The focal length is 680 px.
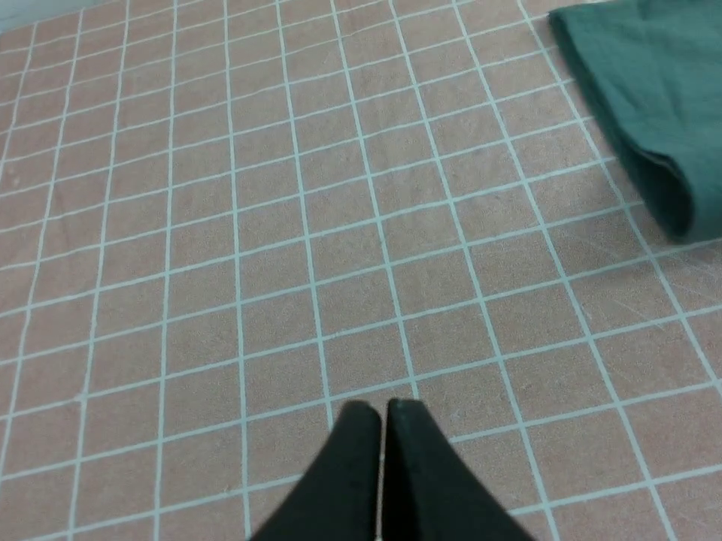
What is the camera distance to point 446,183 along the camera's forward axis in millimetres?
439

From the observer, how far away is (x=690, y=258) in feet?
1.208

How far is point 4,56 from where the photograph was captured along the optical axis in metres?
0.655

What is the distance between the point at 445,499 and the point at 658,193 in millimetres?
352

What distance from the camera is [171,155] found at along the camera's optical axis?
20.38 inches

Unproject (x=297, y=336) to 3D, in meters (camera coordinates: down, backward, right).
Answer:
(0.039, -0.397, -0.037)

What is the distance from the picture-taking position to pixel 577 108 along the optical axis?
17.78 inches

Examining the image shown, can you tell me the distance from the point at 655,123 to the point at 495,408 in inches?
8.54

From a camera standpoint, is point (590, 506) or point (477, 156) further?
point (477, 156)

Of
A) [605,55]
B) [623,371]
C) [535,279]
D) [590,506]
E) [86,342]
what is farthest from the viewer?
[605,55]

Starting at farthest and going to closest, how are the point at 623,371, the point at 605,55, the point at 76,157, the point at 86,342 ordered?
the point at 76,157, the point at 605,55, the point at 86,342, the point at 623,371

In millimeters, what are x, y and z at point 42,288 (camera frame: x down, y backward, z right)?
(13, -465, -216)

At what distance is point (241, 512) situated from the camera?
343mm

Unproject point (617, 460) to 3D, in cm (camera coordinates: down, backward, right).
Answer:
(8.9, -31.6, 12.0)

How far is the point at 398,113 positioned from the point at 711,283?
0.777 ft

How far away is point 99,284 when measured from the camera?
0.456m

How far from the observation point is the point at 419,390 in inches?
14.16

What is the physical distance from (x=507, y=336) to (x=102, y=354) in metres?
0.245

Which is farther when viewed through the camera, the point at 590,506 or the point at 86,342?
the point at 86,342

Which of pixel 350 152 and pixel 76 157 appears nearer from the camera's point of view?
pixel 350 152

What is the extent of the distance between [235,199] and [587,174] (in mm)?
234

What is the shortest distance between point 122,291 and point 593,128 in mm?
324

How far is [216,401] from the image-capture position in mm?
384
